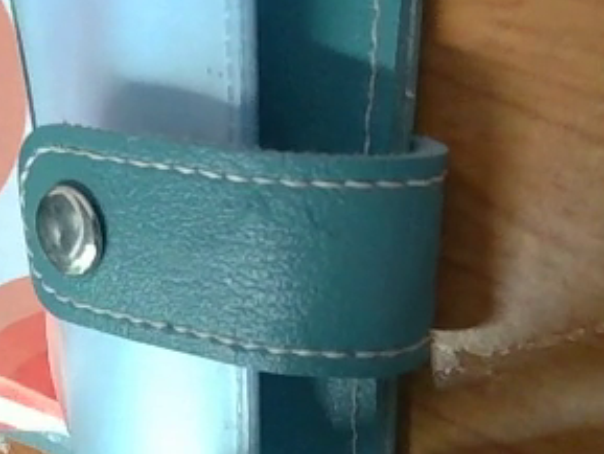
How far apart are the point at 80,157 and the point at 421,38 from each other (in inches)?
1.42

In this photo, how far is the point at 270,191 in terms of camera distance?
0.240 ft

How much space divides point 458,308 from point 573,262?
1.4 cm

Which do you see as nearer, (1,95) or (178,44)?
(178,44)

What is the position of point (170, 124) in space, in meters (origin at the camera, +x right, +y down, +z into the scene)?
(-0.014, -0.011, 0.088)

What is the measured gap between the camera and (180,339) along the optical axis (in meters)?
0.08

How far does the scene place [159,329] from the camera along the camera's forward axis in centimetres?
8.2

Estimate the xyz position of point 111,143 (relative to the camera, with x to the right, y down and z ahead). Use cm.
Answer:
(-1.9, -0.8, 8.0)

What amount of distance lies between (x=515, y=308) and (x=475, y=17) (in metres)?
0.03

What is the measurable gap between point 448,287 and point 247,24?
33 mm

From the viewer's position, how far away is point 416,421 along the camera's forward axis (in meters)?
0.09

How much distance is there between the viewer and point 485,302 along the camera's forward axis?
82mm

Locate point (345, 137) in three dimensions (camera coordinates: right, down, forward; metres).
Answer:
(0.004, -0.009, 0.083)

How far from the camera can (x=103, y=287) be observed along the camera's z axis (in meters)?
0.09

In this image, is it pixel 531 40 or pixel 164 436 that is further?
pixel 164 436

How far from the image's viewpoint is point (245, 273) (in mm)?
76

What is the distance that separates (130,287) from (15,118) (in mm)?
47

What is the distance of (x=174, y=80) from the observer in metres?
0.09

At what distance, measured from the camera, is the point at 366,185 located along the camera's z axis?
72 millimetres

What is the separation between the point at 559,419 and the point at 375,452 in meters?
0.02
